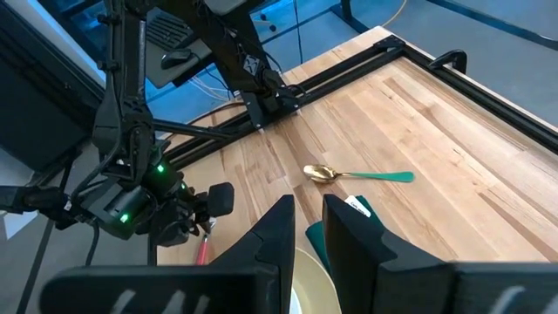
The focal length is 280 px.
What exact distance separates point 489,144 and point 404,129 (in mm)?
148

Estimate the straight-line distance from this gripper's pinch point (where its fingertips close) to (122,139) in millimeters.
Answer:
340

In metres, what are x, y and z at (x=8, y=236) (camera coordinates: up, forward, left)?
(-0.624, 2.247, 2.203)

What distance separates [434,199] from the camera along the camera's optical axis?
0.478 metres

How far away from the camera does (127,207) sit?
0.380 metres

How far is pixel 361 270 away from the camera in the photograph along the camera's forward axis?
0.225 feet

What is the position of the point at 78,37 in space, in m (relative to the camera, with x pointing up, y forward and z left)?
(1.297, 3.012, 2.215)

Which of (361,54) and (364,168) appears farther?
(361,54)

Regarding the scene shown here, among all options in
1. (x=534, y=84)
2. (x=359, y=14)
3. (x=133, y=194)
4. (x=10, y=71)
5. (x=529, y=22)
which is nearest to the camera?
(x=133, y=194)

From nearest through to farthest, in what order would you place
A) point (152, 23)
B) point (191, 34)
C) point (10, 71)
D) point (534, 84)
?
1. point (10, 71)
2. point (191, 34)
3. point (152, 23)
4. point (534, 84)

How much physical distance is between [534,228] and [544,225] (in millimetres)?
14

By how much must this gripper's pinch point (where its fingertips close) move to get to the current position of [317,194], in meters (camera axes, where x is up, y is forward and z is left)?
(-0.051, 0.448, -0.054)

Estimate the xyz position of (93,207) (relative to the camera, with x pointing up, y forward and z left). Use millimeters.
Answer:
(-63, 364, 247)

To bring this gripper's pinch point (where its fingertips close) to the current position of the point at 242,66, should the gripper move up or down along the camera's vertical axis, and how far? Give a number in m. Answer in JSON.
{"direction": "up", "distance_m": 0.214}

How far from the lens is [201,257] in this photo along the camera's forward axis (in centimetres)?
54.4

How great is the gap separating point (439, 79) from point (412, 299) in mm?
712

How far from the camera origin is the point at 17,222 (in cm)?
233.3

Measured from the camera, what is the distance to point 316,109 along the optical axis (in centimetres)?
71.9

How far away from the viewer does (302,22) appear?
3.095 meters

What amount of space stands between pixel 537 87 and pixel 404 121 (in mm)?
1611

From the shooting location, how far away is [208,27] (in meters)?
0.511

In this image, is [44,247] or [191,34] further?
[44,247]

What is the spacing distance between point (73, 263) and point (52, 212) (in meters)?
1.482

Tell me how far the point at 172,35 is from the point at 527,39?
2.224m

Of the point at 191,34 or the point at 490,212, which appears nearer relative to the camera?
the point at 490,212

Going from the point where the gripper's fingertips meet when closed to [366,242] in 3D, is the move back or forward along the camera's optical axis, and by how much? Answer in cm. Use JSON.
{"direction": "back", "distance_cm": 4.1}

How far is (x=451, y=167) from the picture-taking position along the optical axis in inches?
19.78
